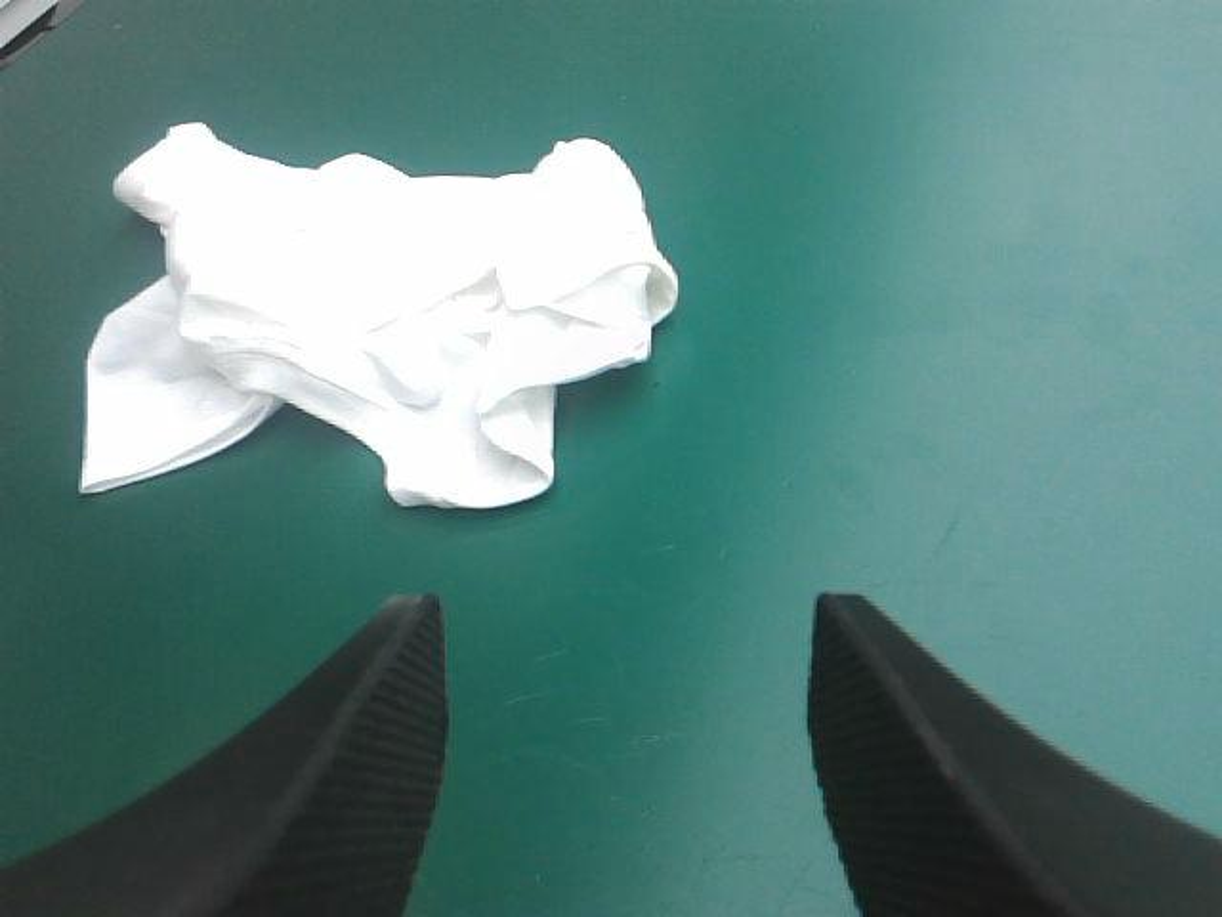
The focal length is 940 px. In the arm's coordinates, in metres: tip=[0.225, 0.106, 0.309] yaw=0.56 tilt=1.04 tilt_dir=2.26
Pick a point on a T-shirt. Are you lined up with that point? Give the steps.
T-shirt: pixel (380, 304)
Where the gripper would land if lowered vertically: below the picture
Error right in the picture ≈ -0.172 m
Error up in the picture ≈ 0.302 m
Picture right, in the arm's axes = (cos(yaw), sin(yaw)) = (cos(0.56), sin(0.56)) = (0.847, 0.531)
Picture up, in the arm's axes = (-sin(yaw), cos(yaw)) = (-0.531, 0.847)
Move = error right · picture right + error up · picture up = -0.172 · (0.847, 0.531) + 0.302 · (-0.531, 0.847) = (-0.306, 0.164) m
Target = tip + move = (0.225, 0.106) + (-0.306, 0.164) = (-0.081, 0.270) m
Length of the move = √((-0.306)² + 0.164²) = 0.347 m
Lined up (within 0.02 m)? 0.347 ≥ 0.02, so no
